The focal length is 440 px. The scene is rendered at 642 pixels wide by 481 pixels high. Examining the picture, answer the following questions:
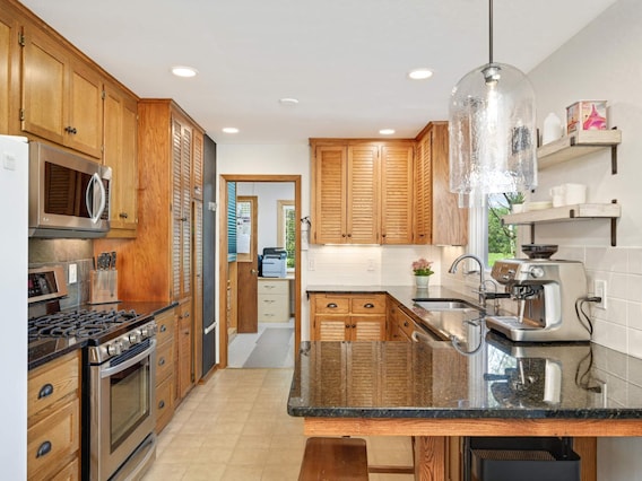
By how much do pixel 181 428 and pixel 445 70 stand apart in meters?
3.04

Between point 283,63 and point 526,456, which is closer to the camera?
point 526,456

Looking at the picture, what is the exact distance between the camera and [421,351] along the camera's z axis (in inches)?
71.3

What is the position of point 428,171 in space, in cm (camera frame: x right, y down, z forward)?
(97, -63, 394)

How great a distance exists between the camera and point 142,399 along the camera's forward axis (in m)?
2.55

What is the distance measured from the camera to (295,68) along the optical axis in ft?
8.53

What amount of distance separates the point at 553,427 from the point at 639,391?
0.35m

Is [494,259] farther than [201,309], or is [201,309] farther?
[201,309]

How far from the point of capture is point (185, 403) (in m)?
3.66

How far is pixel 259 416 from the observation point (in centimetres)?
342

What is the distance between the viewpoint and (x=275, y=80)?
2810 mm

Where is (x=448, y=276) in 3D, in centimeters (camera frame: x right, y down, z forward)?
(127, 36, 436)

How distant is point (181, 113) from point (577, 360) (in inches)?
124

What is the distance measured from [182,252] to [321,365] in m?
2.30

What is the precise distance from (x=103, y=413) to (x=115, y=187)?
1.47 meters

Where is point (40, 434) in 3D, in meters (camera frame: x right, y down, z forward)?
(-1.09, 0.75, 1.68)

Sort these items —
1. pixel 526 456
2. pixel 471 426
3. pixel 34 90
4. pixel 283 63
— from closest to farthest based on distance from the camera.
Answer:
pixel 471 426, pixel 526 456, pixel 34 90, pixel 283 63

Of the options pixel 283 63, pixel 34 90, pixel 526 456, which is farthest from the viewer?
pixel 283 63

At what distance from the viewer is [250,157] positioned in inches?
183

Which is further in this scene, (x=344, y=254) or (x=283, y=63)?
(x=344, y=254)

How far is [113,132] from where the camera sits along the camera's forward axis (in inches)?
112

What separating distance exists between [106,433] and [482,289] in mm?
2287

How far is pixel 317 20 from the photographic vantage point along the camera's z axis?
2033 mm
